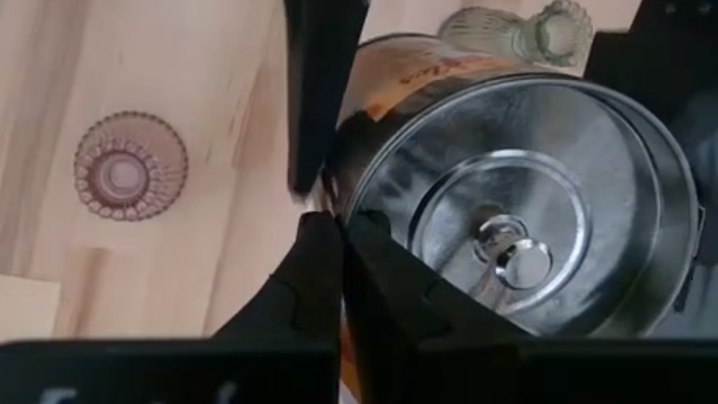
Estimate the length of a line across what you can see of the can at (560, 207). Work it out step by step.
Actual span ≈ 8.9 cm
Edges: (336, 141), (695, 247)
Apparent span = √((695 - 336)² + (247 - 141)²) = 374 px
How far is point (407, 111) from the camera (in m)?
0.103
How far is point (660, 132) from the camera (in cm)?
10.9
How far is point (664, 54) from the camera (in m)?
0.138
